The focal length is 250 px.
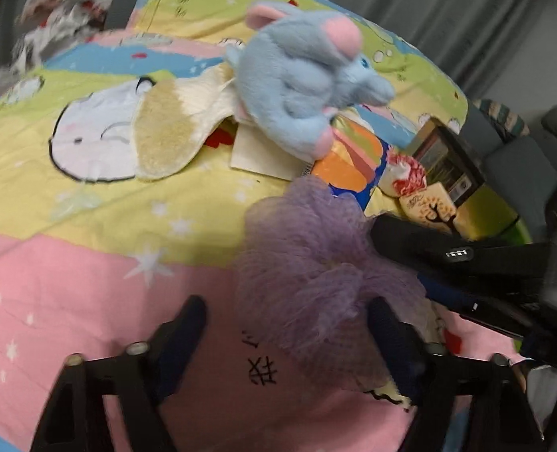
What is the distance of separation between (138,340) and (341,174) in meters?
0.154

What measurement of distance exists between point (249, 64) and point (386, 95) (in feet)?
0.267

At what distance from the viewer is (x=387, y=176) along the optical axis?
0.220m

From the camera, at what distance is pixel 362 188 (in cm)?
16.5

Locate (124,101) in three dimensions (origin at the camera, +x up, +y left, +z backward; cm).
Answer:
(12.6, 15.6, -18.9)

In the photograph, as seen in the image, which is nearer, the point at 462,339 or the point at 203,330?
the point at 203,330

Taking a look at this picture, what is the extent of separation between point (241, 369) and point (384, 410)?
84 mm

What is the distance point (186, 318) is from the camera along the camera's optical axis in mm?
89

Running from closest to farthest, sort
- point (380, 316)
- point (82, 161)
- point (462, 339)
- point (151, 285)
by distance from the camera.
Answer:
point (380, 316) < point (151, 285) < point (82, 161) < point (462, 339)

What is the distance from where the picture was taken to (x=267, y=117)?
12.8cm

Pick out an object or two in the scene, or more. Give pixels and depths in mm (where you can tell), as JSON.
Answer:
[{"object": "cream towel", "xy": [166, 136], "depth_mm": 165}, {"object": "lilac mesh pouf", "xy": [310, 271]}, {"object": "blue plush animal", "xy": [302, 80], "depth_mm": 108}, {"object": "cartoon bedspread", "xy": [90, 263], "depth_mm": 104}, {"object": "dark gold box", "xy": [446, 160], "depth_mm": 233}, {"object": "sofa", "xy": [530, 168]}]

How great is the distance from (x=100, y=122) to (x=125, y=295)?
0.163 meters

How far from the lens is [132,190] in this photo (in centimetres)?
14.3

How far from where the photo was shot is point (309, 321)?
105mm

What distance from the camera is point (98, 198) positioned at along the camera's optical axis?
0.421ft

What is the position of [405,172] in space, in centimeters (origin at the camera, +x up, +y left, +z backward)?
(5.3, -12.3, -21.3)

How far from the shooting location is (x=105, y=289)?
101 mm

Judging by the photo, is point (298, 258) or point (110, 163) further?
point (110, 163)
